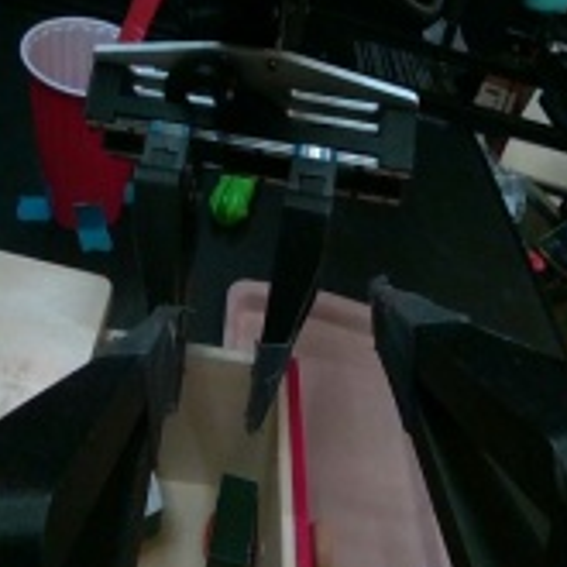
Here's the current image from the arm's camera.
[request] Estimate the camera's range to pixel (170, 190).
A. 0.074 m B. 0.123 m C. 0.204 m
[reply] C. 0.204 m
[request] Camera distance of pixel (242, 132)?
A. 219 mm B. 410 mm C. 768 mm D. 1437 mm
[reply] A. 219 mm
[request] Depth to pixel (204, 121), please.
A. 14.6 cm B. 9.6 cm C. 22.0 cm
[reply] C. 22.0 cm
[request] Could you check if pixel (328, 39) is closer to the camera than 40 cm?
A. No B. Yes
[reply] A. No
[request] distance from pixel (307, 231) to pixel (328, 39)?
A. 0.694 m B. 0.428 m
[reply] A. 0.694 m
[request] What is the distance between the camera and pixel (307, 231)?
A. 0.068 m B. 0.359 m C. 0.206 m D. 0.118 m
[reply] C. 0.206 m
